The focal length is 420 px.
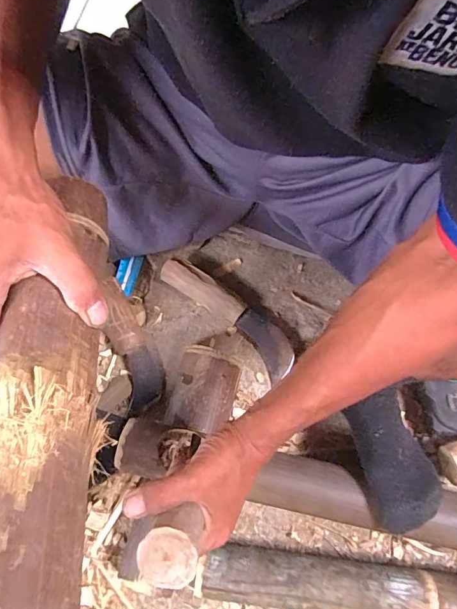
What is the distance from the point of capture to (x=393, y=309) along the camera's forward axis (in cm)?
31.2

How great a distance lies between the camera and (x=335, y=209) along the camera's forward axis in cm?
40.7

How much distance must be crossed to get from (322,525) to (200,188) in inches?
16.94

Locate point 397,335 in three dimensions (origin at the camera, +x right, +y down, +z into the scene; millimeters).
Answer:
(125, 23, 310)

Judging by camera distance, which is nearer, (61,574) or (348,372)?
(61,574)

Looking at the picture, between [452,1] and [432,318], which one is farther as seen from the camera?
[432,318]

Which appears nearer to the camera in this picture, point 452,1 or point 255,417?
point 452,1

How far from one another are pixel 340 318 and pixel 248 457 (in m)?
0.140

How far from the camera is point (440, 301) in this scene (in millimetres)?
298

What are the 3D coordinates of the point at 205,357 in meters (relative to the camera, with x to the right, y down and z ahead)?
(-0.029, 0.068, 0.535)

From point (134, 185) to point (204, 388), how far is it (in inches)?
9.94

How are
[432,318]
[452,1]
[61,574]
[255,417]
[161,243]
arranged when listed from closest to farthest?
[452,1]
[61,574]
[432,318]
[255,417]
[161,243]

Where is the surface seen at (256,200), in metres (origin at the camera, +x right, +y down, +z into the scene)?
(0.029, -0.107, 0.438)

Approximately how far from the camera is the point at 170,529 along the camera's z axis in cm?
28.8

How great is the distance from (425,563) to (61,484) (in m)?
0.481

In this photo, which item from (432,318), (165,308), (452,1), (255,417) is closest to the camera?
(452,1)

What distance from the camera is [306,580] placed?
0.448 meters

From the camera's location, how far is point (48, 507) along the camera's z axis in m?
0.215

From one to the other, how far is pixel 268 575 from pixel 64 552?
1.045ft

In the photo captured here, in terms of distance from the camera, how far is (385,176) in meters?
0.358

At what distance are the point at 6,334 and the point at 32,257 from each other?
0.172 feet

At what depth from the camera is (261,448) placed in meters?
0.354

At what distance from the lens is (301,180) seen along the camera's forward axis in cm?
39.1
